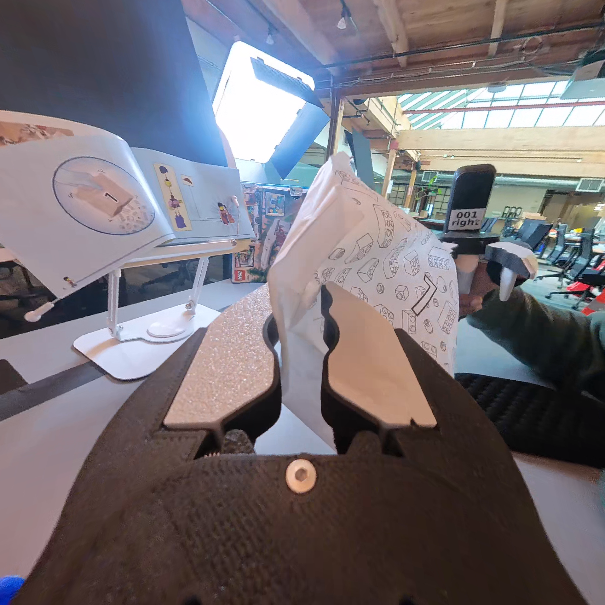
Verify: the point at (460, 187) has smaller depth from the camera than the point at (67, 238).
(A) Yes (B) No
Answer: B
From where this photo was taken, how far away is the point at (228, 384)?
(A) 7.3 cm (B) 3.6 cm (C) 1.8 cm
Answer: A
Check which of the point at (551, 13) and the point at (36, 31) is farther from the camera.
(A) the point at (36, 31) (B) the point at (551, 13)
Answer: B
